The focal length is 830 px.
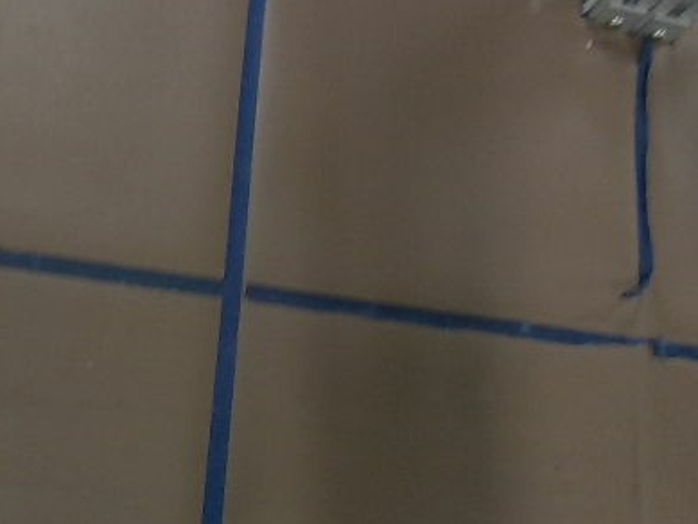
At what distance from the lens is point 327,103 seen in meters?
0.475

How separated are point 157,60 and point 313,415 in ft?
0.681

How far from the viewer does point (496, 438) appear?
451 mm

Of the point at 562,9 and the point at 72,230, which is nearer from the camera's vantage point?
the point at 72,230

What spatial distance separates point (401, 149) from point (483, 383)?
0.456 feet

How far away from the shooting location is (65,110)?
0.430 metres

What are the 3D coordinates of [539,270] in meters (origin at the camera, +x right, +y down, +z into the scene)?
(0.109, 0.005, 0.486)

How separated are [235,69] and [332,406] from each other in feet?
0.630

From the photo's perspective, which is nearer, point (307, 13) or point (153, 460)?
point (153, 460)

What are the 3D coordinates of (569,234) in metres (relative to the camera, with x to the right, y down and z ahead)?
(0.129, -0.016, 0.498)

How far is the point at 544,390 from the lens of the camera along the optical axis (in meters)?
0.466

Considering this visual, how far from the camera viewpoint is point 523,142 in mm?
505

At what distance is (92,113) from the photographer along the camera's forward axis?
43.4 centimetres

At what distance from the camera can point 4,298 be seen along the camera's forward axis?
39.6 centimetres

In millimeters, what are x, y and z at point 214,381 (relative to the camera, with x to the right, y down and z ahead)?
(-68, 60, 415)

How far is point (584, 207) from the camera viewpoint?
1.659 feet

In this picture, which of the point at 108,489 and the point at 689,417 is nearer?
the point at 108,489

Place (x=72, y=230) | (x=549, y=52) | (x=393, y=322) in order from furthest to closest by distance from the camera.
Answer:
(x=549, y=52) > (x=393, y=322) > (x=72, y=230)

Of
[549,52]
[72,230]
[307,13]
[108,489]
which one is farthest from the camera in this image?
[549,52]

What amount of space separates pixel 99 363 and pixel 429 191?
0.206 metres

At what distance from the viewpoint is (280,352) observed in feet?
1.407

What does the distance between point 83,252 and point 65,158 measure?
0.164 feet
